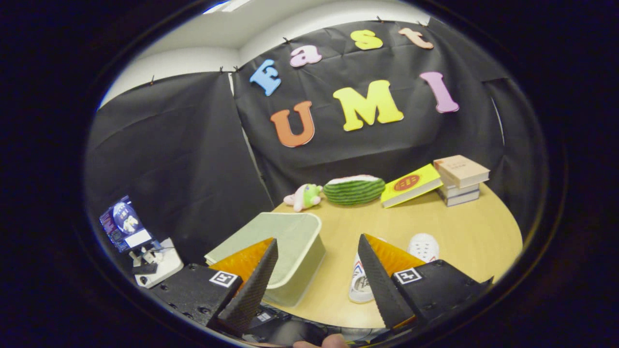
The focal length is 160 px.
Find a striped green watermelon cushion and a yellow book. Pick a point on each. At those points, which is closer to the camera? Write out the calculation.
Striped green watermelon cushion: pixel (354, 189), depth ≈ 65.7 cm
Yellow book: pixel (410, 185), depth ≈ 56.5 cm
Compare the depths: 56.5 < 65.7
Closer to the camera: yellow book
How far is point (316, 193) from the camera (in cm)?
80.1
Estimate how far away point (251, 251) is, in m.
0.11
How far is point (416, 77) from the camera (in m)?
0.54
